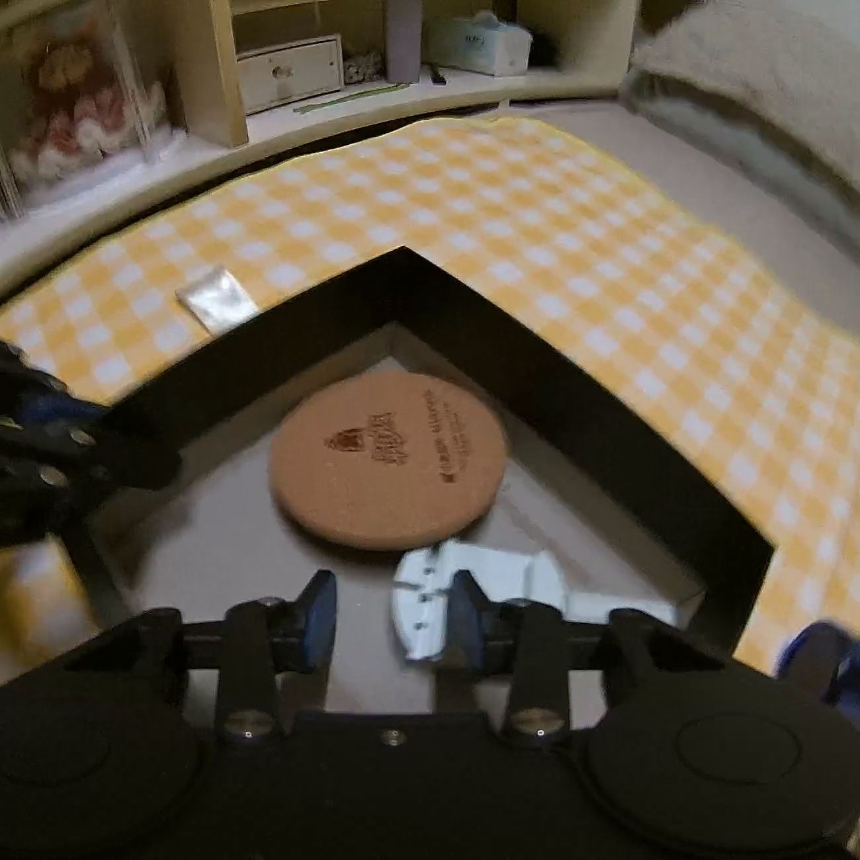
[INFO] the cork coaster grasp width: 3.7 in
[INFO] the cork coaster depth value: 7.7 in
